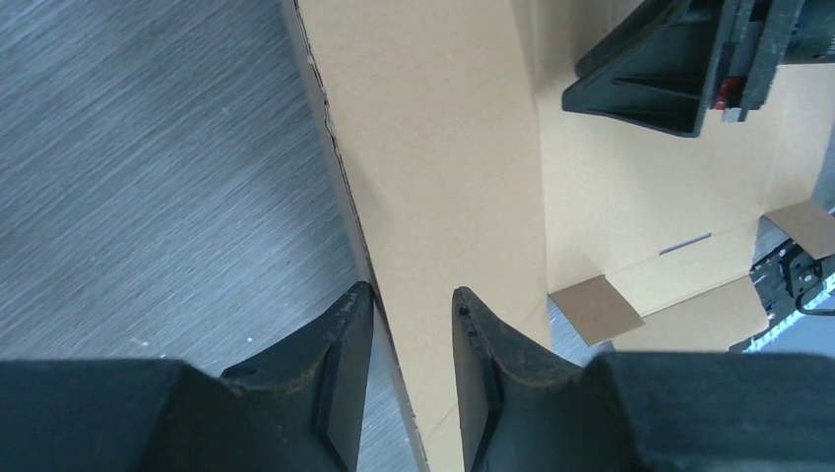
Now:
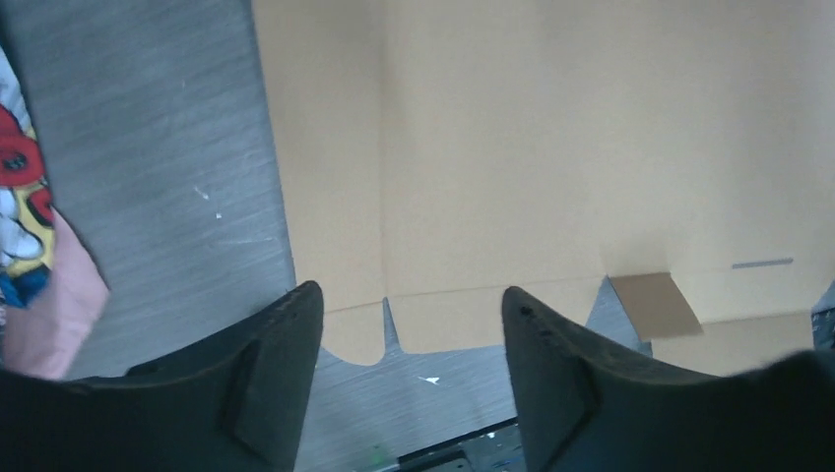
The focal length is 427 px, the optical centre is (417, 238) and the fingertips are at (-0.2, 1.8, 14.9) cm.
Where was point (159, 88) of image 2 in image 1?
[70, 267]
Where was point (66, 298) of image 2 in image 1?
out of view
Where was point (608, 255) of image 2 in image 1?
[546, 276]
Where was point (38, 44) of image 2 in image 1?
out of view
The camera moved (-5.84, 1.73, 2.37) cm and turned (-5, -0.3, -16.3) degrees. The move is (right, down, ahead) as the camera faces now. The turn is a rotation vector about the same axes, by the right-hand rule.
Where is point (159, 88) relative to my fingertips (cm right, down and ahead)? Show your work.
Same point in image 1: (70, 267)
Lens distortion: small
Without the rotation = (70, 267) rotated by (5, 0.3, 16.3) degrees = (82, 132)
Parallax in x = 82 - 159 = -77 px
Pixels from centre = 82 - 417 = -335 px
Depth = (focal length · move right - pixels from centre · move ahead) / parallax = (427 · (-5.84) - (-335) · 2.37) / (-77) = (-2493.68 - (-793.95)) / (-77) = -1699.73 / (-77) = 22.1 cm
Right of the camera ≈ -13.5 cm
Down from the camera ≈ -7.9 cm
Offset = (right, down, depth) - fingertips = (-13.5, -7.9, 22.1) - (-0.2, 1.8, 14.9) = (-13.3, -9.7, 7.2) cm
Would the fingertips close on that exact spot? no
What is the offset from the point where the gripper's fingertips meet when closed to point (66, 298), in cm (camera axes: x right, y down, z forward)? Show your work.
Same point in image 1: out of view, so can't triangulate
Estimated depth ≈ 25.8 cm
Right of the camera ≈ -21.5 cm
Down from the camera ≈ 3.7 cm
Offset = (right, down, depth) - fingertips = (-21.5, 3.7, 25.8) - (-0.2, 1.8, 14.9) = (-21.3, 1.9, 10.9) cm
Would the fingertips close on that exact spot? no
